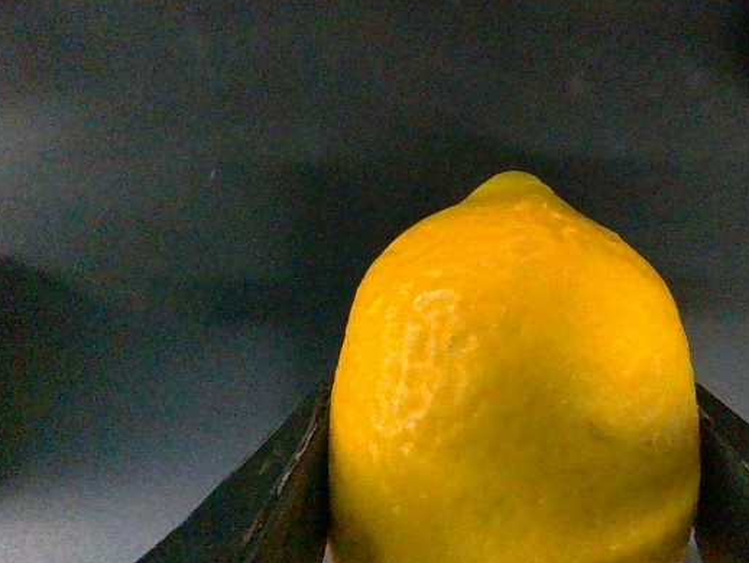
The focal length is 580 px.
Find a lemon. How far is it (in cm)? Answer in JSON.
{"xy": [511, 353], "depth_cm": 7.4}
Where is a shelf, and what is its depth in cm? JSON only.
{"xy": [208, 91], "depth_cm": 15.1}
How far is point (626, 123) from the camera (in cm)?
15.2
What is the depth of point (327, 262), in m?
0.15
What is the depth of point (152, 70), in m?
0.15
